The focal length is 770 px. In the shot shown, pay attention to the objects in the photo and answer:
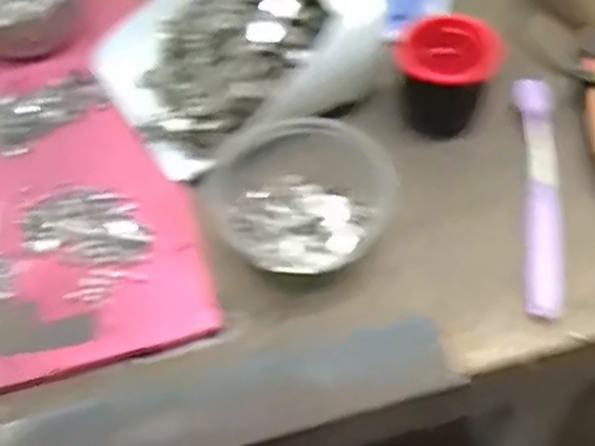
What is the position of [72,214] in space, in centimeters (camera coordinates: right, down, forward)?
(-14.2, -0.6, 49.6)

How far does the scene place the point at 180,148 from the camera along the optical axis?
1.712 feet

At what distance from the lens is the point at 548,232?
0.47 m

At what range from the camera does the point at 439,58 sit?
0.52m

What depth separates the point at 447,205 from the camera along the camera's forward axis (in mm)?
489

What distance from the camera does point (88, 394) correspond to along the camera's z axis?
43.6 centimetres

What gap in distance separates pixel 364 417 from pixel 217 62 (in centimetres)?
25.2

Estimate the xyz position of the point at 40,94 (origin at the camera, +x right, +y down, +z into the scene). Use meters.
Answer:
(-0.182, -0.091, 0.560)

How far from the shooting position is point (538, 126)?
519mm

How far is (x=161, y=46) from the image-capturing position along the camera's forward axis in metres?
0.57

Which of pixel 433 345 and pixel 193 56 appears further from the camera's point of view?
pixel 193 56

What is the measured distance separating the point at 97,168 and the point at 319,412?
0.725ft

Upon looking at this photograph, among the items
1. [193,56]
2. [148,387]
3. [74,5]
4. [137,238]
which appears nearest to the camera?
[148,387]

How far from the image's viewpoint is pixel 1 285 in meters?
0.47

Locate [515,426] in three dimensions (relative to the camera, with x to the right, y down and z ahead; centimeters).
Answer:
(15.3, 14.2, 53.4)

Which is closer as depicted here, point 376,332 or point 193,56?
point 376,332

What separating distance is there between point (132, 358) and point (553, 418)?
296 mm

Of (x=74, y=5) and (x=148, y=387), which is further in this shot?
(x=74, y=5)

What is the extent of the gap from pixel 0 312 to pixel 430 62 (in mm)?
316

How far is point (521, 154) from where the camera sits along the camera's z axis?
20.14 inches

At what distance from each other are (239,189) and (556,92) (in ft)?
0.76

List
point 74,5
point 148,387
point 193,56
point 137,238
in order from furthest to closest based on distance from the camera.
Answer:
point 74,5, point 193,56, point 137,238, point 148,387

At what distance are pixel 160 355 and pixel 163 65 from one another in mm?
219
